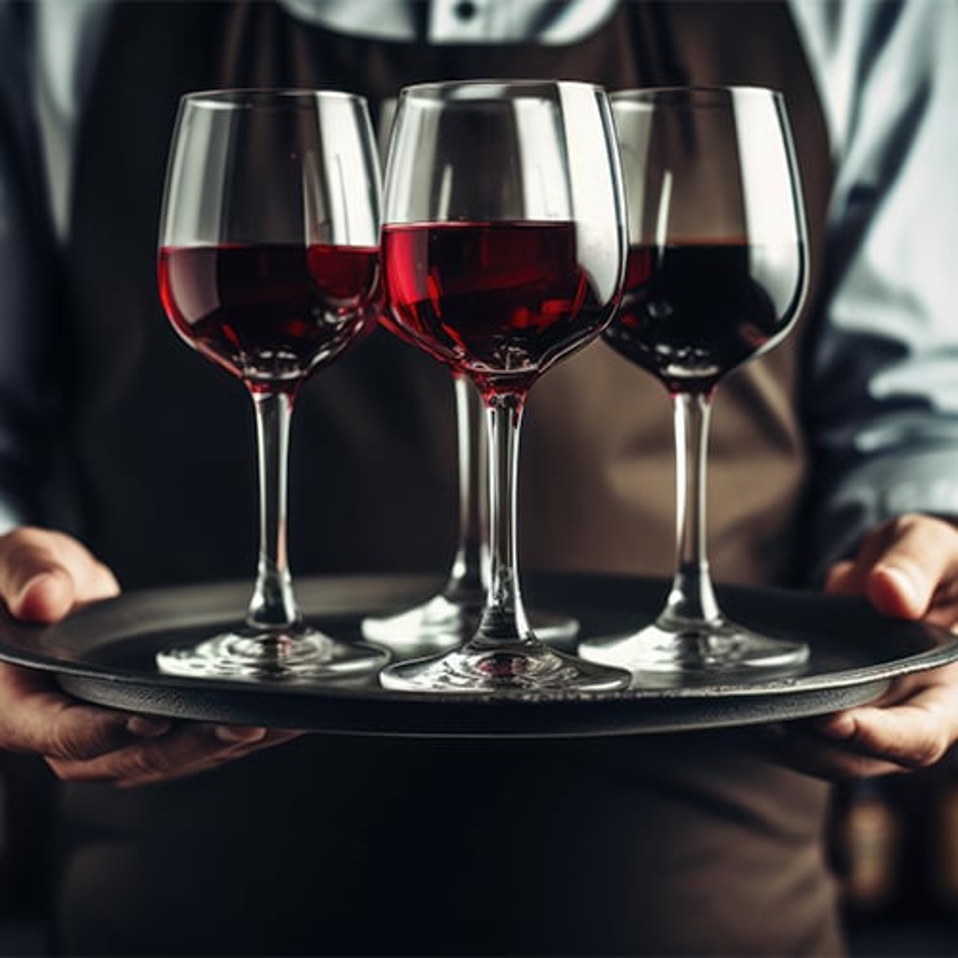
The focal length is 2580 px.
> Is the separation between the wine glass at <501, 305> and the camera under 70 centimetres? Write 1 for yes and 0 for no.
0
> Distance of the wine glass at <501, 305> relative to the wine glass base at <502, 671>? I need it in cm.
Just about 12.1 centimetres.
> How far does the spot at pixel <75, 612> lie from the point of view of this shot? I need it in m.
Its depth is about 0.961 metres.
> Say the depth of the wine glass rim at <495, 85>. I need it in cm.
I'd say 82.3 centimetres.
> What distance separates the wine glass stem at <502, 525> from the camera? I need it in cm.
It's about 86.7 centimetres away.
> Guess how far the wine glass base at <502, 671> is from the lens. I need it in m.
Maybe 0.856 metres.
